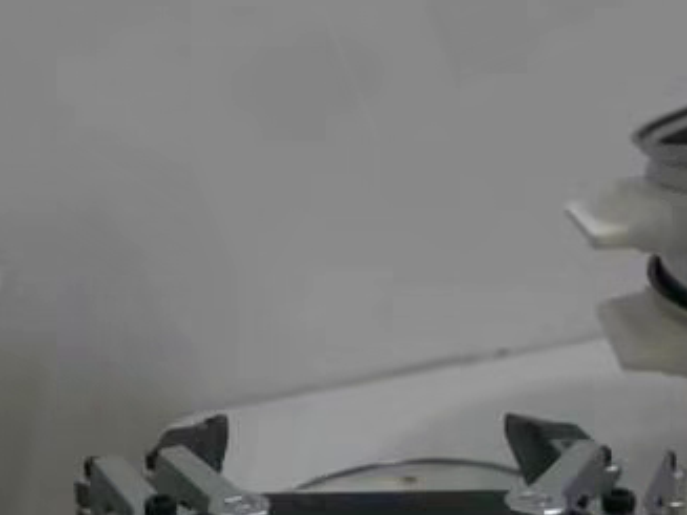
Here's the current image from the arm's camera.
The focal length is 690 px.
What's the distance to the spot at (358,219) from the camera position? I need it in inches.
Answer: 26.7 inches
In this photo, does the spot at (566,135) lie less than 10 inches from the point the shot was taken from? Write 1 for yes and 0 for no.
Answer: 0
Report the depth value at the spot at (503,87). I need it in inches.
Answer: 25.0 inches
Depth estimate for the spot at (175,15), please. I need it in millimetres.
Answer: 657 millimetres
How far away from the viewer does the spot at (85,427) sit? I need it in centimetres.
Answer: 77.1 centimetres
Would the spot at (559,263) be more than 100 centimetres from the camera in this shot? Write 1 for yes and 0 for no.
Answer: 0
